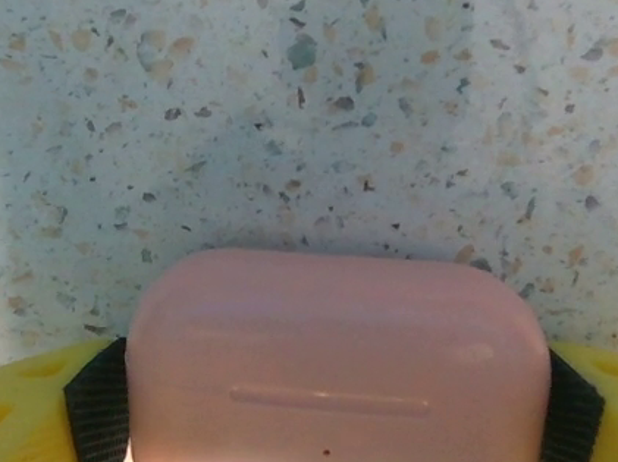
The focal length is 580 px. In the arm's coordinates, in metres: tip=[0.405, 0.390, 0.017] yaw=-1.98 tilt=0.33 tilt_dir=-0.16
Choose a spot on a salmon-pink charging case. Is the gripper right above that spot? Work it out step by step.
Salmon-pink charging case: pixel (295, 377)
Going straight down, the gripper lands at: (327, 368)
Offset right in the picture ≈ -0.002 m
Offset up in the picture ≈ 0.008 m
Picture right, in the arm's axes = (cos(yaw), sin(yaw)) = (cos(-1.98), sin(-1.98)) = (-0.398, -0.917)
Picture up, in the arm's axes = (-sin(yaw), cos(yaw)) = (0.917, -0.398)
Move = offset right × picture right + offset up × picture up = -0.002 × (-0.398, -0.917) + 0.008 × (0.917, -0.398) = (0.008, -0.001) m
Goal = tip + move = (0.405, 0.390) + (0.008, -0.001) = (0.413, 0.389) m
Length of the move = √(0.008² + (-0.001)²) = 0.008 m
Lined up (within 0.02 m)? 0.008 < 0.02, so yes
